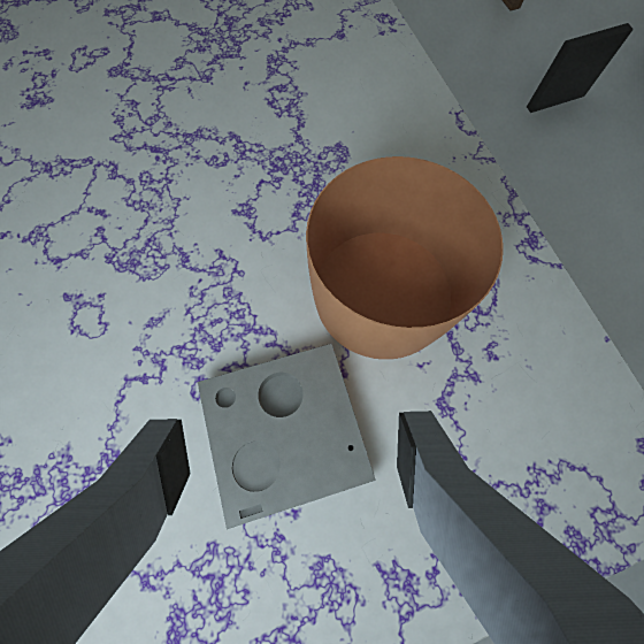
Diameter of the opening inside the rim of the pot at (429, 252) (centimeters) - 18.9 centimetres
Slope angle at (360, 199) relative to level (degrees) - 88 deg
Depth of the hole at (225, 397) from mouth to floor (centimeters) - 1.2 centimetres
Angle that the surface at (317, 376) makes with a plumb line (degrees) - 90 deg
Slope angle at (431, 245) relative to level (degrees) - 84 deg
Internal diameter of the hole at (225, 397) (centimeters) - 2.3 centimetres
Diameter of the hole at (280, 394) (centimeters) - 5.0 centimetres
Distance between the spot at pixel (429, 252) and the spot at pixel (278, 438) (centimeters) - 31.2 centimetres
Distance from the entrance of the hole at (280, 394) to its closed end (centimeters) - 1.9 centimetres
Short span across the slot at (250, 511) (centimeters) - 0.8 centimetres
